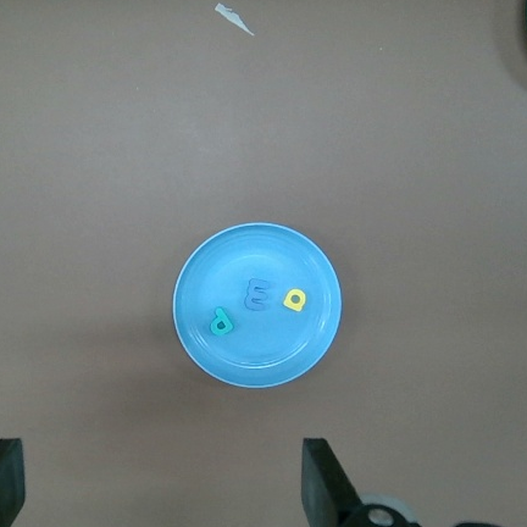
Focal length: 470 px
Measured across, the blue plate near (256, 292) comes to 20 cm.
